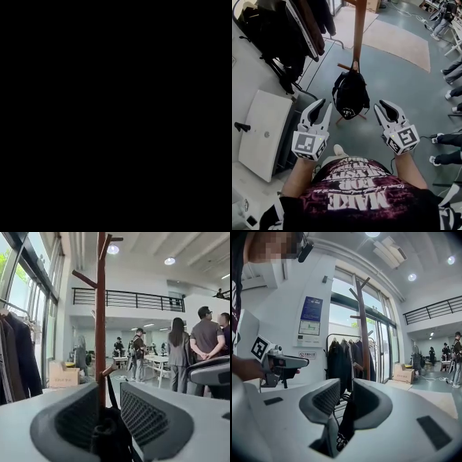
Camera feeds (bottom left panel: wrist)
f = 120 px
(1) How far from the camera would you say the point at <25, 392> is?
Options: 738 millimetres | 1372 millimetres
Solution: 738 millimetres
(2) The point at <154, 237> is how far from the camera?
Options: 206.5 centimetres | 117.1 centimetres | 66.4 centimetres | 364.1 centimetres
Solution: 364.1 centimetres
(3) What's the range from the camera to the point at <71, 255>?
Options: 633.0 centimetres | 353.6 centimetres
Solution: 353.6 centimetres
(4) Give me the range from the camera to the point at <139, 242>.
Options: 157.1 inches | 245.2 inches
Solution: 157.1 inches
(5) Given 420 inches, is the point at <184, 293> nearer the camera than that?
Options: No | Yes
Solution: Yes
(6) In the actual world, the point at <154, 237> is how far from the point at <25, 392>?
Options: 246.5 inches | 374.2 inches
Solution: 246.5 inches
